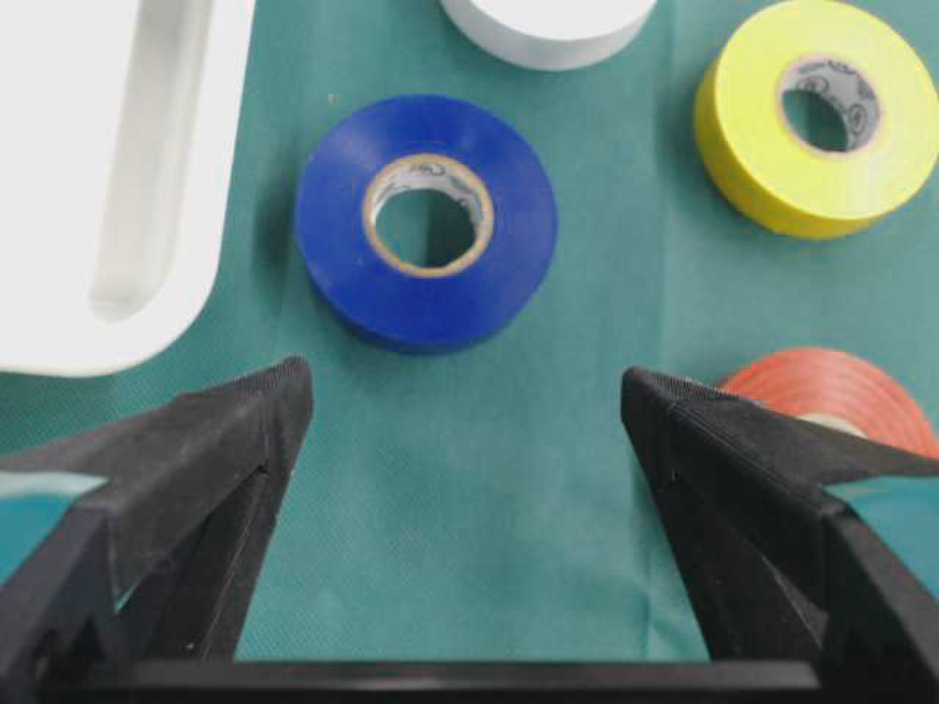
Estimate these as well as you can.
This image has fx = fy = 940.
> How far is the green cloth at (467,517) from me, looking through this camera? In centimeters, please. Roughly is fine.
Around 26 centimeters.
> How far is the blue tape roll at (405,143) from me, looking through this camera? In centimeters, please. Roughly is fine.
Around 27 centimeters.
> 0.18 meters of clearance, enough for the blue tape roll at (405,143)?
Yes.
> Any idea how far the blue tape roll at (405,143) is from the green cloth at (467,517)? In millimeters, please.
Around 108 millimeters.
